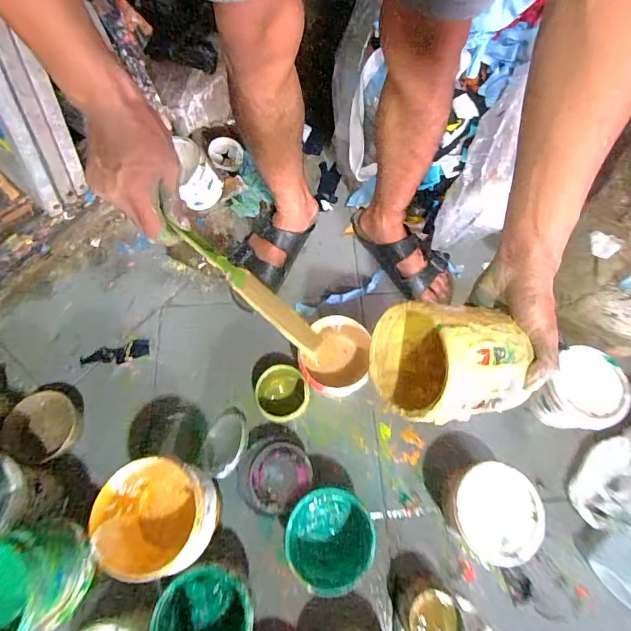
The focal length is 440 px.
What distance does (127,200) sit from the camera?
38.2cm

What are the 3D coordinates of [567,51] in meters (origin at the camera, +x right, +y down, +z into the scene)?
(0.184, -0.193, 0.289)

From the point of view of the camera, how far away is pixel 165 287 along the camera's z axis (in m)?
0.915

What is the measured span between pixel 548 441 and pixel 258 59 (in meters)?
0.806

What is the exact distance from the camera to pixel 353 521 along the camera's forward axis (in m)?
0.685

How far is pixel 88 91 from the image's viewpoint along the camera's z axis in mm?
366

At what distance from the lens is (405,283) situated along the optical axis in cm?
90.4

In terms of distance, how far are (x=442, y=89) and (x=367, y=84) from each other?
0.283m

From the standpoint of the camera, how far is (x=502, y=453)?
826mm

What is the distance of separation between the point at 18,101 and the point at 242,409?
606 mm

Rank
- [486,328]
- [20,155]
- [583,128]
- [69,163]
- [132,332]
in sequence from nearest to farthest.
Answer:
[583,128], [486,328], [20,155], [69,163], [132,332]

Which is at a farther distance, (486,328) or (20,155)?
(20,155)

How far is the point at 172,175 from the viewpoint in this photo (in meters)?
0.412

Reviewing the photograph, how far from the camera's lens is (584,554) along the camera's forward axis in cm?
74.1

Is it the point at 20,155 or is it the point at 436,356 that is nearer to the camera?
the point at 436,356

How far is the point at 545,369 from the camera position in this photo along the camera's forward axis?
408 mm

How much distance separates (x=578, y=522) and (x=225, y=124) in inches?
42.85

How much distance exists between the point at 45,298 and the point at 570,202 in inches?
37.17

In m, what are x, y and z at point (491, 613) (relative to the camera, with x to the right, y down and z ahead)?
(0.275, 0.450, 0.731)

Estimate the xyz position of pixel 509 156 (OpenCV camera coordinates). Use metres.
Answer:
(0.334, -0.275, 0.709)

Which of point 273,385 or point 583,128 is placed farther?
point 273,385

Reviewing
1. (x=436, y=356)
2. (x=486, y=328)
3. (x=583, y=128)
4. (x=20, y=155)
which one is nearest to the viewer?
(x=583, y=128)

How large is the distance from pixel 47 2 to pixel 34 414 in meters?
0.679
